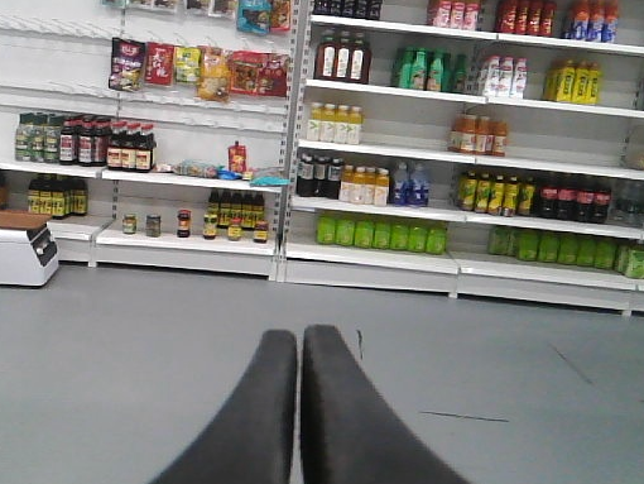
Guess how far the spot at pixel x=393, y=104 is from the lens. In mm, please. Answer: It's roughly 3230 millimetres from the lens.
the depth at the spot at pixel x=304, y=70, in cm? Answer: Depth: 311.5 centimetres.
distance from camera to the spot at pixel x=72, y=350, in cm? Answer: I'd say 212.9 centimetres.
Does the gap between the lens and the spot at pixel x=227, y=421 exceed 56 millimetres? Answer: yes
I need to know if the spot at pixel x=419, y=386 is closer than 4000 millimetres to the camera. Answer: yes
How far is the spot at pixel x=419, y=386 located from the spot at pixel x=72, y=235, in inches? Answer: Roughly 69.8 inches.
